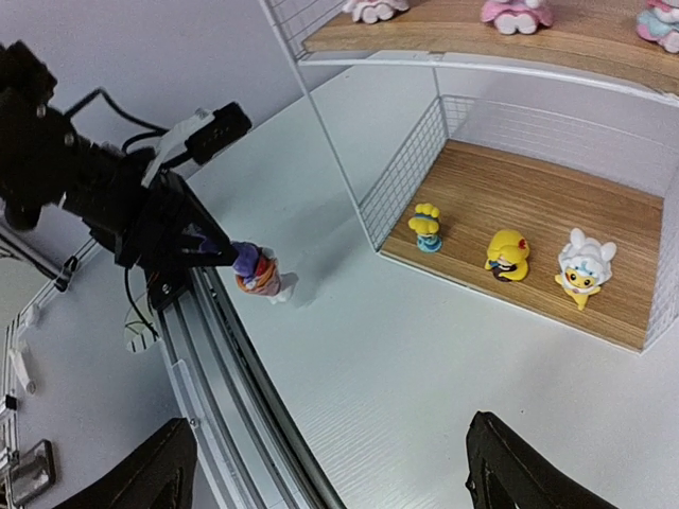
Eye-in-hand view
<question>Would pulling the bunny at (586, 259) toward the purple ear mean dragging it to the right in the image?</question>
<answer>No.</answer>
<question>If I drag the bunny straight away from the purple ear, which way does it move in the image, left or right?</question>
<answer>Right.</answer>
